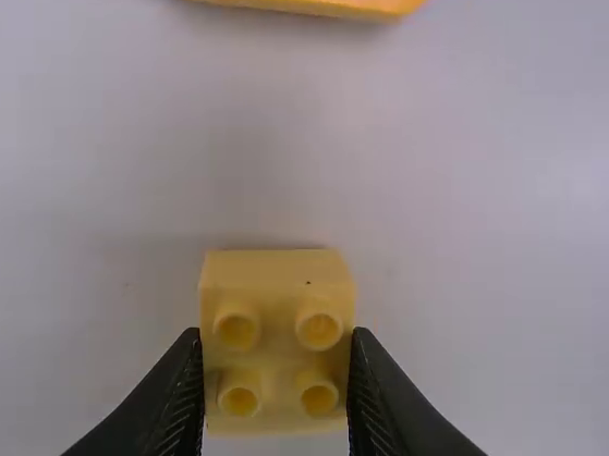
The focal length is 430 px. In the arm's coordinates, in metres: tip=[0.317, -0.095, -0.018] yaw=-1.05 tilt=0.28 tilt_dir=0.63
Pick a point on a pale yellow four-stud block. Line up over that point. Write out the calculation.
Pale yellow four-stud block: pixel (276, 293)
Going straight down, the gripper lands at: (271, 353)
Error right in the picture: about 0.001 m
Error up in the picture: about 0.018 m
Picture right, in the arm's axes = (cos(yaw), sin(yaw)) = (cos(-1.05), sin(-1.05)) = (0.498, -0.867)
Picture up, in the arm's axes = (-sin(yaw), cos(yaw)) = (0.867, 0.498)
Move = error right * picture right + error up * picture up = 0.001 * (0.498, -0.867) + 0.018 * (0.867, 0.498) = (0.016, 0.008) m
Goal = tip + move = (0.317, -0.095) + (0.016, 0.008) = (0.333, -0.087) m
Length of the move = sqrt(0.016^2 + 0.008^2) = 0.018 m
Lined up before moving (within 0.02 m)? 0.018 < 0.02, so yes
